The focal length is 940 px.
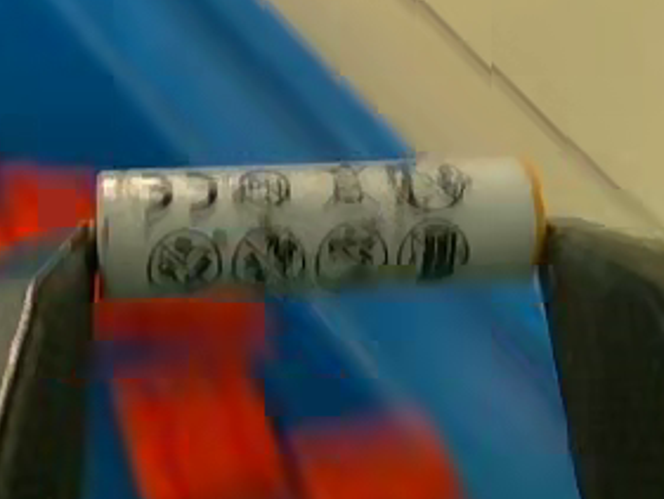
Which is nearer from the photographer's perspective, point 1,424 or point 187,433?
point 1,424

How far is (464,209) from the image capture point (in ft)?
0.336

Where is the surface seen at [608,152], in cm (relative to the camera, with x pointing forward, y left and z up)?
(26.3, -7.3, 2.6)

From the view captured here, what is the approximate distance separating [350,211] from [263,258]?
1.0cm

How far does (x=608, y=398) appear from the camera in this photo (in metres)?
0.087

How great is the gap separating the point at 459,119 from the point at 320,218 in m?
0.165

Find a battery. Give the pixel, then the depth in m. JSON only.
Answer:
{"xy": [320, 228], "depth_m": 0.099}

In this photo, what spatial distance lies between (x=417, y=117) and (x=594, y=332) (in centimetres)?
16.8

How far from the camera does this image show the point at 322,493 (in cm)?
18.2

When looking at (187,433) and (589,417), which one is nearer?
(589,417)

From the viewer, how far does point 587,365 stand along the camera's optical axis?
9.1 centimetres

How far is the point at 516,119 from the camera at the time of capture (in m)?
0.262

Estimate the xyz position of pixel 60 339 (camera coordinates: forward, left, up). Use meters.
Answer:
(0.079, 0.023, -0.008)

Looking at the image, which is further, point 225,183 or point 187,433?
point 187,433

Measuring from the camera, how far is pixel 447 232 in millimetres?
102

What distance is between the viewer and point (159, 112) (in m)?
0.230

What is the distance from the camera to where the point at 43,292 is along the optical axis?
0.256 ft
